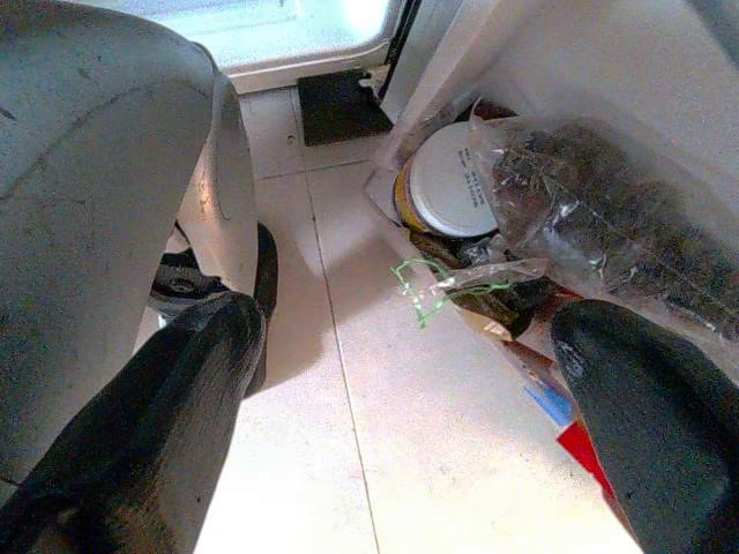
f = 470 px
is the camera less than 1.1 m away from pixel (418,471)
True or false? true
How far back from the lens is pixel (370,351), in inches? 21.2 in
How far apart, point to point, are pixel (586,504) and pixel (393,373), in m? 0.274 m
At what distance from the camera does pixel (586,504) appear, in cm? 54.4 cm
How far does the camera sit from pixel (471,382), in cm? 54.0 cm
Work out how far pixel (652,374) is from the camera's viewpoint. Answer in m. 0.072 m
